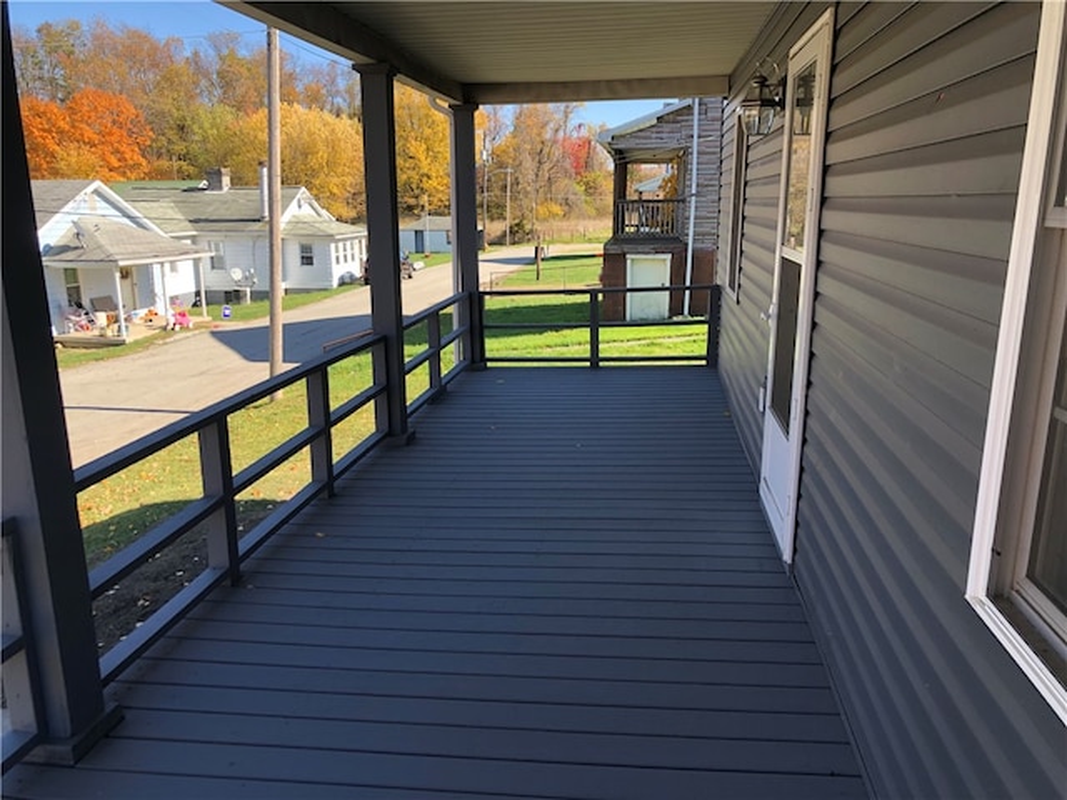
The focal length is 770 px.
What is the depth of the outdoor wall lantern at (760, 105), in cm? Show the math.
Edge pixels: (781, 78), (754, 137)
Actual span ≈ 32.7 cm
Apparent span = √((781 - 754)² + (137 - 78)²) = 65 px
Distance = focal length × actual span / apparent span = 770 × 32.7 / 65 = 387.4 cm
